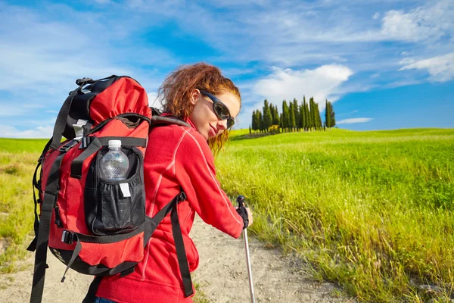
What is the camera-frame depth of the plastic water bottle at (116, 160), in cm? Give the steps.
Opposite edges: (114, 139), (114, 180)
Physical size across the view ≈ 19.9 cm
Size in the image = 180 - 139 = 41 px
Focal length ≈ 320 px
Distance = focal length × physical size / size in the image = 320 × 19.9 / 41 = 155.3 cm
